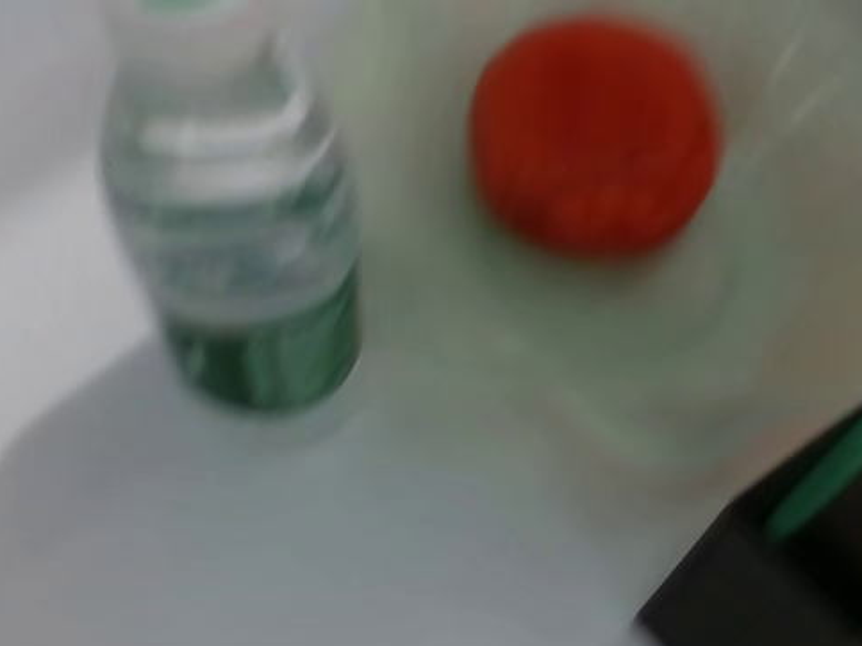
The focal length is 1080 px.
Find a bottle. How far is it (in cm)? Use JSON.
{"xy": [229, 191], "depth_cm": 23.7}
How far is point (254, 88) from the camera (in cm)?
22.5
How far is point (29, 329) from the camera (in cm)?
35.7
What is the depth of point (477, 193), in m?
0.380
